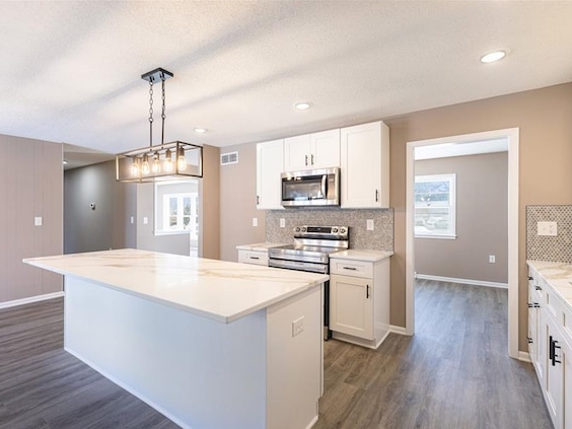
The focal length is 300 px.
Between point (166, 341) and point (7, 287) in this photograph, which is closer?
point (166, 341)

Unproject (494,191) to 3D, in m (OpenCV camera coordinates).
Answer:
(3.62, -0.41, 5.43)

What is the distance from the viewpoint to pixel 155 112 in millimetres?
3134

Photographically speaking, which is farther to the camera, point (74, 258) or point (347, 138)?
point (347, 138)

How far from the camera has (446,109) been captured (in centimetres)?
308

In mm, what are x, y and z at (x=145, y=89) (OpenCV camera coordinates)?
(-1216, -1076, 2553)

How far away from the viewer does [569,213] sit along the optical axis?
2560 mm

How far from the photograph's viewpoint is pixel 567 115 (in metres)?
2.57

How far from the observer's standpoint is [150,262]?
2.40 m

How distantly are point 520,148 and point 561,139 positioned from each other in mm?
261

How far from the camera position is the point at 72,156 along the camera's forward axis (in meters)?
5.59

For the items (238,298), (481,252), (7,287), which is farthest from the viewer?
(481,252)

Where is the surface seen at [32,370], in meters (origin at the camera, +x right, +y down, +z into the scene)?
(-2.10, 1.30, 2.41)

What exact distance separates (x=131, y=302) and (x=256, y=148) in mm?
2870

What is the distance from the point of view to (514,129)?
2768 mm

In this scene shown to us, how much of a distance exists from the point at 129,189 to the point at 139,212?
54 cm

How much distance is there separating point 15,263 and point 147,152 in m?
3.34

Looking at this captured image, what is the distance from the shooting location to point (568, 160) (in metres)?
2.56

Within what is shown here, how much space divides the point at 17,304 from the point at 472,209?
24.2 ft

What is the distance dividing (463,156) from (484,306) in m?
2.78

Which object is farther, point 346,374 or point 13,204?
point 13,204

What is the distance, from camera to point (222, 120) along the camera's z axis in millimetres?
3458

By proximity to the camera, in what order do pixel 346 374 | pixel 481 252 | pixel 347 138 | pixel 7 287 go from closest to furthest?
pixel 346 374 < pixel 347 138 < pixel 7 287 < pixel 481 252
